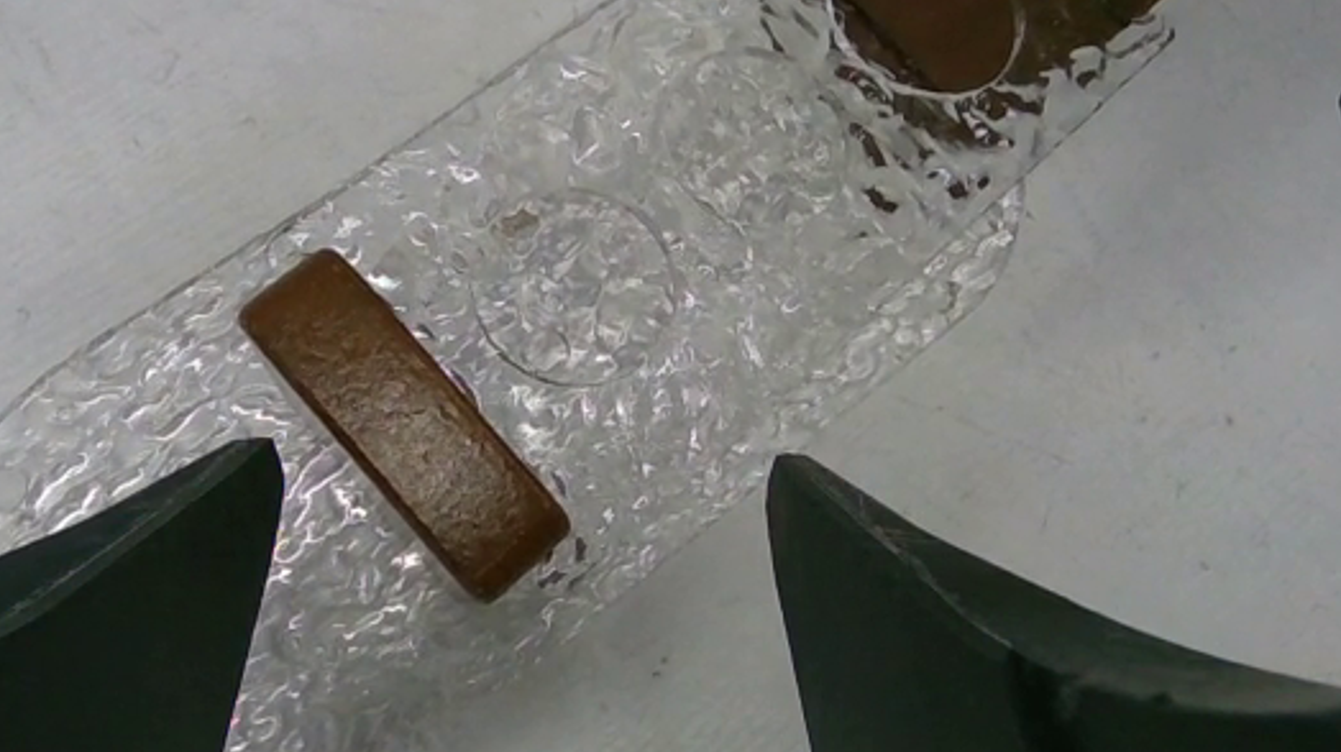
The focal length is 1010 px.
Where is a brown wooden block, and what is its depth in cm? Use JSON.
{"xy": [474, 505], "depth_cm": 14.8}
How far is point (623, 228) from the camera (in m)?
0.173
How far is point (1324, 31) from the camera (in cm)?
29.7
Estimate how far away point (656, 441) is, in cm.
17.0
